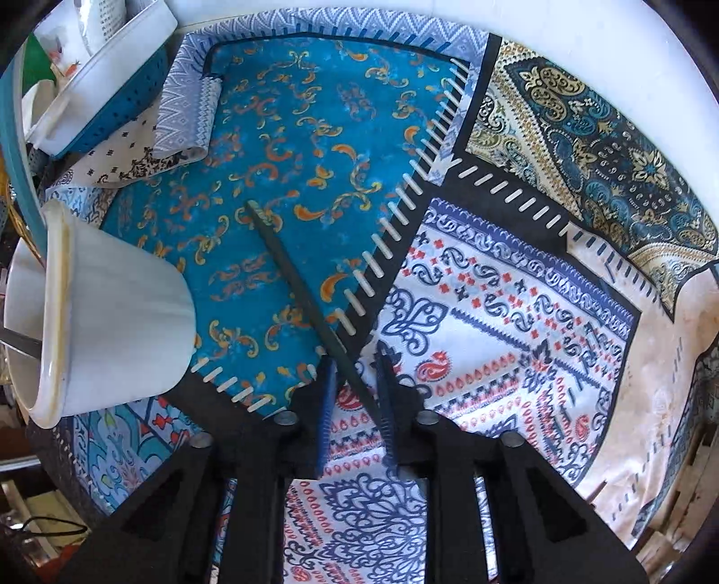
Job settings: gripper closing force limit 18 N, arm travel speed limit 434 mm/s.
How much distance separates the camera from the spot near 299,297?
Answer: Maybe 5.3 inches.
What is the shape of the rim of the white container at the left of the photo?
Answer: Its rim is round.
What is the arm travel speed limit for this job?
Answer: The arm travel speed limit is 434 mm/s.
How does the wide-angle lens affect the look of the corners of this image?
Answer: Dark, curved corners
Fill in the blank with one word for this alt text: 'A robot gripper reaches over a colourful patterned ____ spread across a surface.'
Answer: Cloth
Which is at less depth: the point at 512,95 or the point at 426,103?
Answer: That would be the point at 512,95.
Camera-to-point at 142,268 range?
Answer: The point at 142,268 sits about 4.0 inches away.
